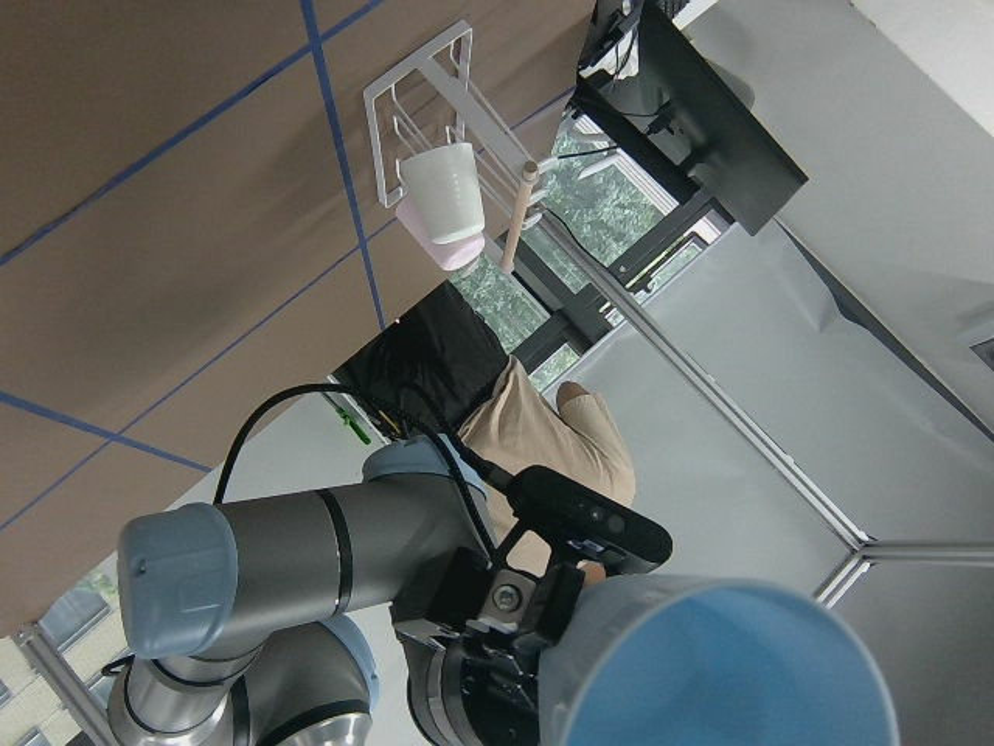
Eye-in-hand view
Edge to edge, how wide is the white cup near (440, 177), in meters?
0.063 meters.
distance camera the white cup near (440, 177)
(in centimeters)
68.7 centimeters.
